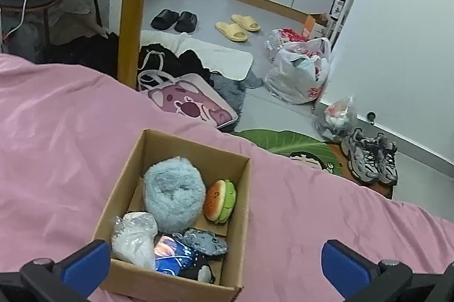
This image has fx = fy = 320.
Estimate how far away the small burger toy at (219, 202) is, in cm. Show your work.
Actual span: about 6.1 cm
Opposite edges: (214, 223), (226, 179)
Span in pixels = sqrt((226 - 214)^2 + (223 - 179)^2) = 46 px
Depth = focal length * actual span / span in pixels = 320 * 6.1 / 46 = 42.4 cm
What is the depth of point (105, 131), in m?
0.51
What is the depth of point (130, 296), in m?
0.34
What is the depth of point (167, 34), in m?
1.65
